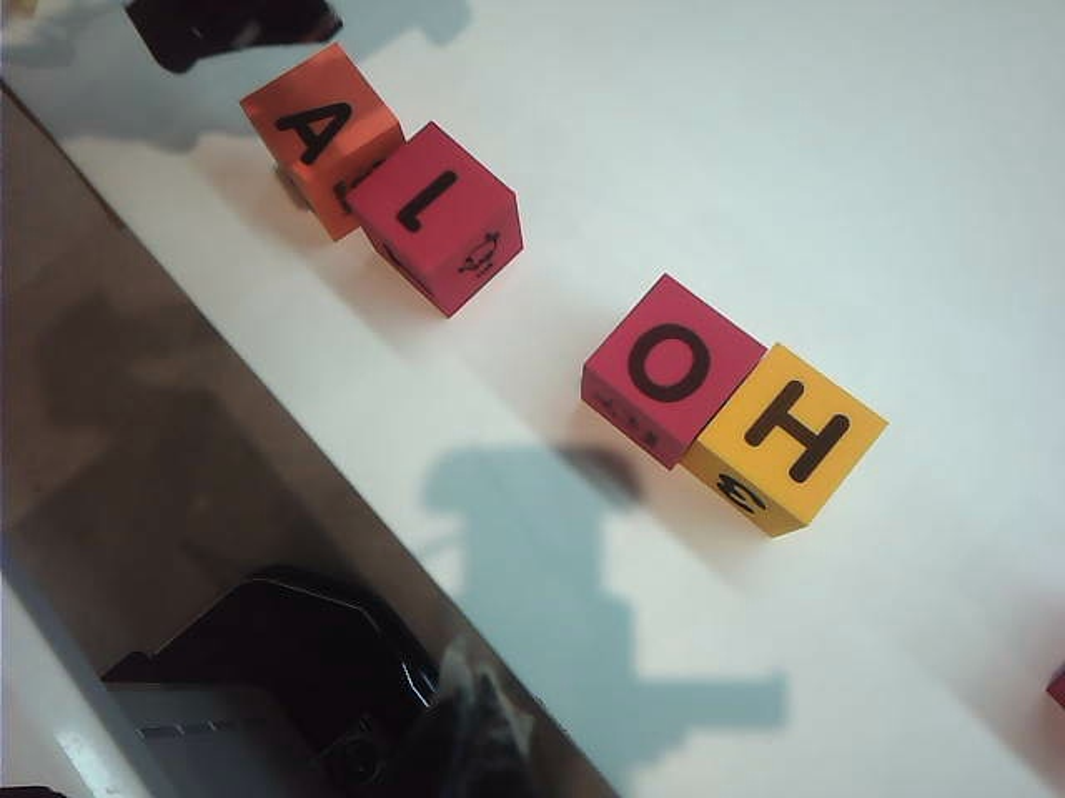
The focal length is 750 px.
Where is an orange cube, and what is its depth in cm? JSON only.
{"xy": [323, 123], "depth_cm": 31.9}
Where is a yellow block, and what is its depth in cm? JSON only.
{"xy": [782, 444], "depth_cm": 27.6}
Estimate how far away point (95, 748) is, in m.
0.315
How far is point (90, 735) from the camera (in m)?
0.317
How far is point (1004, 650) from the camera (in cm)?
30.3
